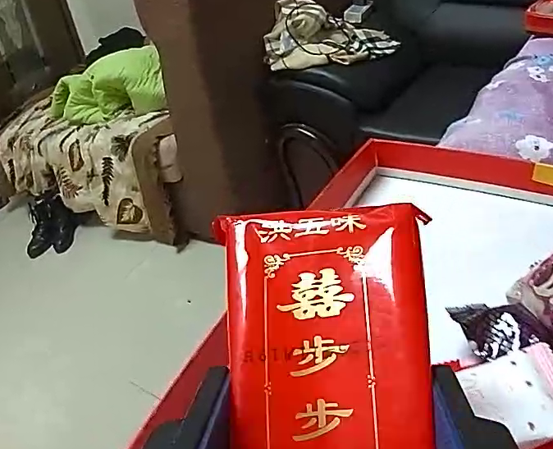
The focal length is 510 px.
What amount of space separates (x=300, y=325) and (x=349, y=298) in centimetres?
1.3

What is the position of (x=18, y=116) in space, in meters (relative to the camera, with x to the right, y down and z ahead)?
(-1.306, -0.549, 2.282)

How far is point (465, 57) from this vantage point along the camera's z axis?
1.417 metres

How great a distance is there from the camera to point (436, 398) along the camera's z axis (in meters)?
0.099

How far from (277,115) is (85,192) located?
851mm

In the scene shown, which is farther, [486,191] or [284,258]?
[486,191]

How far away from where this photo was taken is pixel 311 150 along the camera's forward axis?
140.5 cm

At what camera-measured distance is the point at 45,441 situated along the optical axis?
1179 mm

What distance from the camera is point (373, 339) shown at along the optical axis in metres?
0.107

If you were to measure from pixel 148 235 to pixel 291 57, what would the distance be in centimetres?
87.8

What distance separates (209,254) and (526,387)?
1.517 meters

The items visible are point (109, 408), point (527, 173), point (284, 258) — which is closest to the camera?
point (284, 258)

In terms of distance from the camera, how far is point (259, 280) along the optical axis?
11.9 centimetres

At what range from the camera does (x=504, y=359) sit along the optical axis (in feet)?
0.589

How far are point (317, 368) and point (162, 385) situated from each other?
124.7cm

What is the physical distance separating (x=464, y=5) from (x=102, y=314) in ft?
4.921

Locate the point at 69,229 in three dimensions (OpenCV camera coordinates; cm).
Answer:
(-84.6, 1.3, 195.0)

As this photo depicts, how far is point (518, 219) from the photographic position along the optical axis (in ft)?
0.937

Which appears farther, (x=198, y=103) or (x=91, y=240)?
(x=91, y=240)

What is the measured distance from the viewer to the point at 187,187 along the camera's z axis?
5.027 feet

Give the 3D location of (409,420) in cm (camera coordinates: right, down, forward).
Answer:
(2.7, 4.1, 9.8)

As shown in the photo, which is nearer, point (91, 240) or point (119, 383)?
point (119, 383)

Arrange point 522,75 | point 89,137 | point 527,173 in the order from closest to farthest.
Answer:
point 527,173 → point 522,75 → point 89,137
